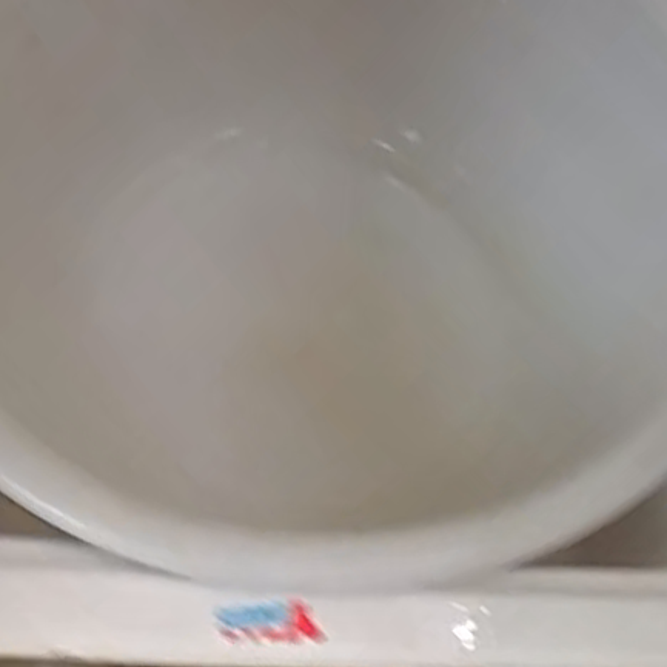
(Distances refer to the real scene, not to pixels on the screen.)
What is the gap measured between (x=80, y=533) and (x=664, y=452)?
0.219 m

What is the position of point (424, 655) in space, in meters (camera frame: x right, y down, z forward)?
(0.028, 0.100, 0.304)

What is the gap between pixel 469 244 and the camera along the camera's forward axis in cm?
52.8

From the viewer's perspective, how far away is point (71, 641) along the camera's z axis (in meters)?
0.295

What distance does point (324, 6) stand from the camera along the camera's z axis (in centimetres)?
50.9

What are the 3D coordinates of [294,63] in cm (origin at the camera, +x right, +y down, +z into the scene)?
(-2.0, -13.4, 52.2)

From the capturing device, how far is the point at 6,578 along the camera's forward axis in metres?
0.303

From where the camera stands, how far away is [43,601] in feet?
0.982

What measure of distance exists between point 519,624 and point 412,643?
3.5 cm

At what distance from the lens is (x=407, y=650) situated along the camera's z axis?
304mm

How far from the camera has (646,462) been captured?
38.3 centimetres

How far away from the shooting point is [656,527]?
1.169 feet

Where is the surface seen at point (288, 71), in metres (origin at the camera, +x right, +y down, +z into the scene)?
(-0.024, -0.131, 0.524)

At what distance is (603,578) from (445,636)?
0.184ft

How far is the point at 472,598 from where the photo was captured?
311mm

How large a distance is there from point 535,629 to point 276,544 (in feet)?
0.280
